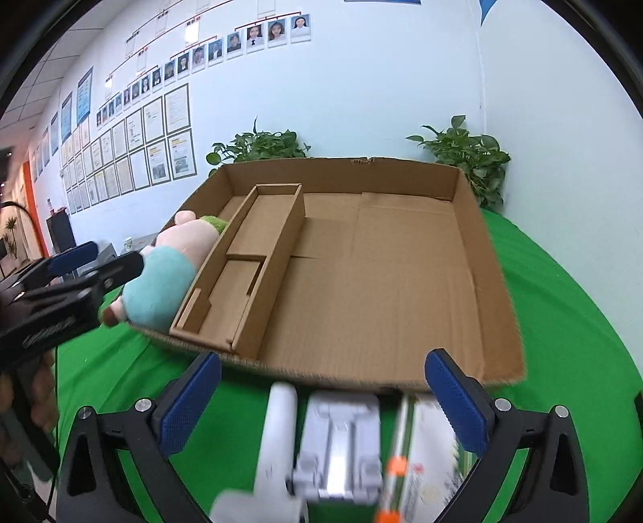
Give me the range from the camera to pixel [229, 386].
around 23.6 centimetres

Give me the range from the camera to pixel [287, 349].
around 26.1 centimetres

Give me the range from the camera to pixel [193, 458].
around 16.5 centimetres

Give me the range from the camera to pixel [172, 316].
around 23.1 centimetres

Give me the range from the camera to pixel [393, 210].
around 39.7 centimetres

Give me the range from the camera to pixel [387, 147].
around 106.5 centimetres

